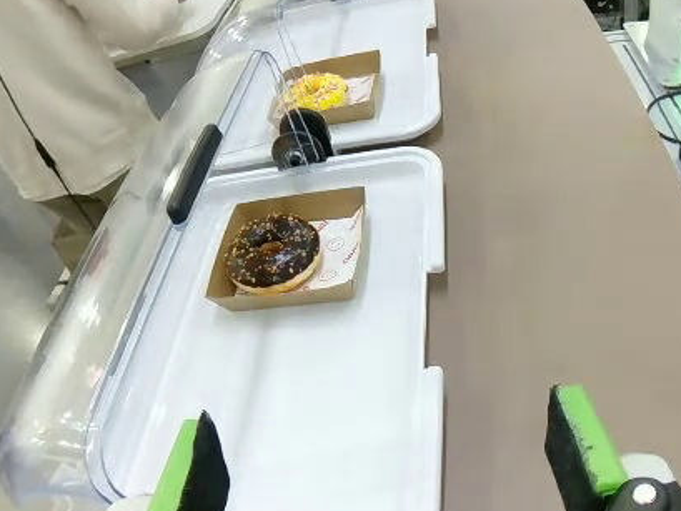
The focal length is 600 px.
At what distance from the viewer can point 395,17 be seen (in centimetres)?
91.1

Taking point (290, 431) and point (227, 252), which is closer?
point (290, 431)

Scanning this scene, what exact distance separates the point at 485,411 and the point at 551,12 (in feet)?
2.16

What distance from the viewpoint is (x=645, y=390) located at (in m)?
0.40

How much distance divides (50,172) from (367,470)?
0.84 meters

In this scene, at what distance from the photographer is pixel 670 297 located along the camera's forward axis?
0.45m

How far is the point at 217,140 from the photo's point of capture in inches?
16.25

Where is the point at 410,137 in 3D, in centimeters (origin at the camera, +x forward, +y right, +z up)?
(65.3, 7.7, 13.0)

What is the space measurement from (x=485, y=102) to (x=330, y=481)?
48.8 cm

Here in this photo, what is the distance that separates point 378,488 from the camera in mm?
402

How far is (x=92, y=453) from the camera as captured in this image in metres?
0.29

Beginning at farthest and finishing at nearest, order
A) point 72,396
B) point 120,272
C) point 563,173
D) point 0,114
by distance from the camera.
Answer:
point 0,114 > point 563,173 > point 120,272 > point 72,396

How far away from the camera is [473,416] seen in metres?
0.43

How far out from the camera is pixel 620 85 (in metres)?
0.66

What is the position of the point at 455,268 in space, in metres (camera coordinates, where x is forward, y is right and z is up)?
(0.532, 0.102, -0.012)

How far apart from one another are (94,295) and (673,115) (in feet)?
2.78

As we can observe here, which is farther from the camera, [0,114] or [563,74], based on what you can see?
[0,114]

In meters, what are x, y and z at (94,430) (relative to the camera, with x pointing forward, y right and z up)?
(0.300, -0.133, -0.096)

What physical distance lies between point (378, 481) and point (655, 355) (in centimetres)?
23.1

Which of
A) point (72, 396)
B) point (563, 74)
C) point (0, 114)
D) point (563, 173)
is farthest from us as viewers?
point (0, 114)

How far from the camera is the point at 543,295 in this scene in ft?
1.60

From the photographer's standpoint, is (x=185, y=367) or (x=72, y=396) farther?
(x=185, y=367)

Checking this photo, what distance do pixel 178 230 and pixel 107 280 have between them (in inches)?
2.22
